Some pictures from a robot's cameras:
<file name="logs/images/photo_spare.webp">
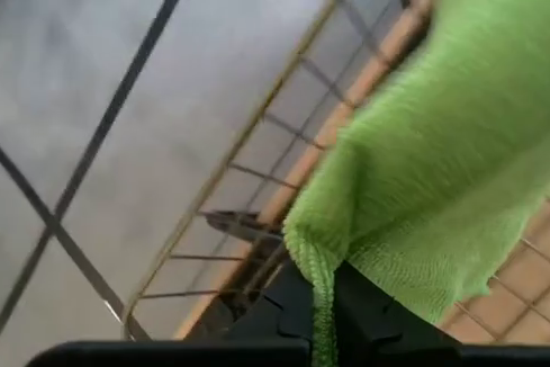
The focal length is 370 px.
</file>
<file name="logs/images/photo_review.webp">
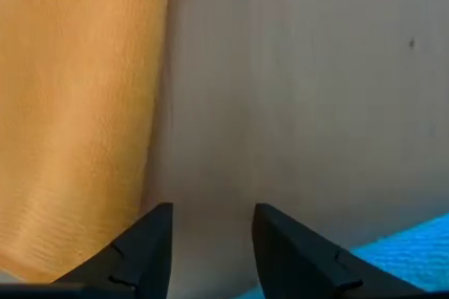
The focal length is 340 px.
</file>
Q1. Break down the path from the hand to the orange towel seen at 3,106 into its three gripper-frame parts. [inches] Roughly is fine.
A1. 3 to the left, 1 up and 1 forward

